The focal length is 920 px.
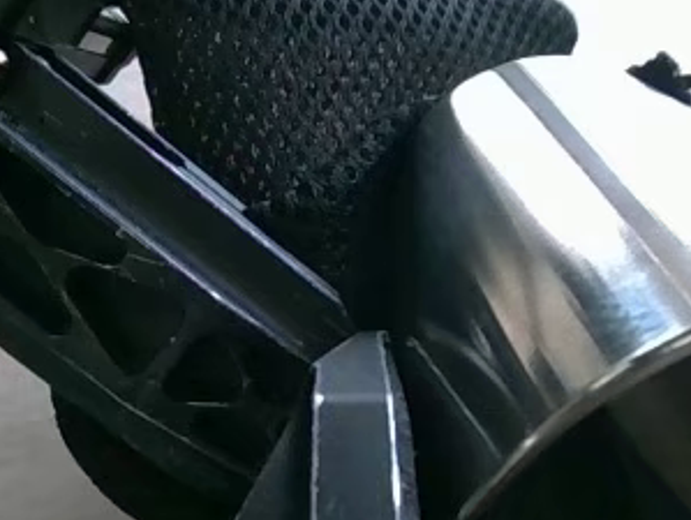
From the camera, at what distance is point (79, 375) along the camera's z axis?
9.7 centimetres

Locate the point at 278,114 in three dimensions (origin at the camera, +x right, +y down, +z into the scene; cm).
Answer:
(-0.8, -1.8, 11.4)

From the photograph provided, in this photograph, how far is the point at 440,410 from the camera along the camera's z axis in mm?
71

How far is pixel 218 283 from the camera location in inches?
3.62

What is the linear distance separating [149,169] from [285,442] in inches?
1.49

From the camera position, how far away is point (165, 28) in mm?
116

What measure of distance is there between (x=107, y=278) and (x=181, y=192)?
1.2cm

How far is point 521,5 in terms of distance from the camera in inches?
4.96

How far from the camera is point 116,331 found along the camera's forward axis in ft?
0.315

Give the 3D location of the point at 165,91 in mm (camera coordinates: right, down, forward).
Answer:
(-22, -21, 114)

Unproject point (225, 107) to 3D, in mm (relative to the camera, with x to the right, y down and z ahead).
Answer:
(-15, -19, 114)

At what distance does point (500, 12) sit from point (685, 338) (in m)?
0.075

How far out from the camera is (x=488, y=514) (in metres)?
0.065

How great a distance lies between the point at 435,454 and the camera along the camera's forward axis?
0.070 m

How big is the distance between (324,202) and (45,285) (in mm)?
34

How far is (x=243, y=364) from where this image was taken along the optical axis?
9.6 centimetres
